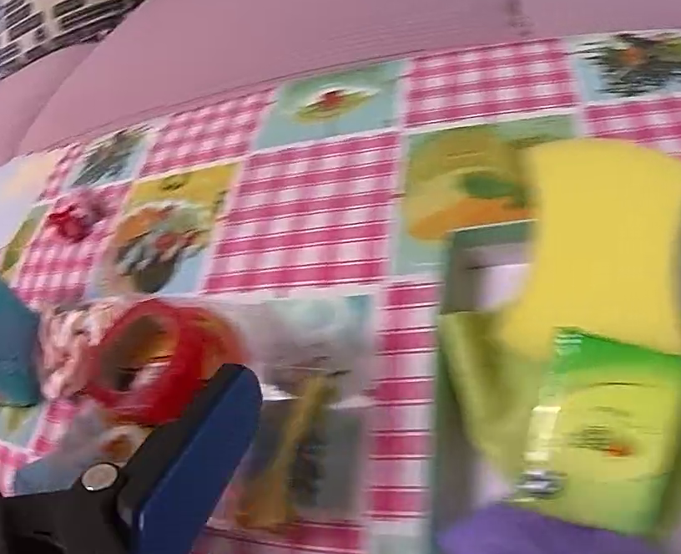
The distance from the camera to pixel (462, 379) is 20.8 cm.
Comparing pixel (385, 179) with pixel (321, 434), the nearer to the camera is pixel (321, 434).
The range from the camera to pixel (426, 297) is 26.1 cm.
